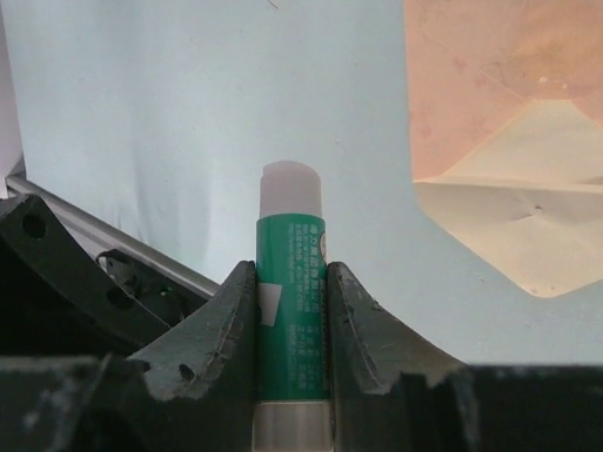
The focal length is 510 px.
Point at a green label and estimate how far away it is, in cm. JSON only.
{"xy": [292, 346], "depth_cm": 12.2}
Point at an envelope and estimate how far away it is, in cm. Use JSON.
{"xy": [585, 68], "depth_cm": 24.9}
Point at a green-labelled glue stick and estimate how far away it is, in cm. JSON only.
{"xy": [292, 423], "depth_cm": 11.5}
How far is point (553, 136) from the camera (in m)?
0.268
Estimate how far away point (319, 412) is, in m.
0.117
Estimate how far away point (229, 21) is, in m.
0.367
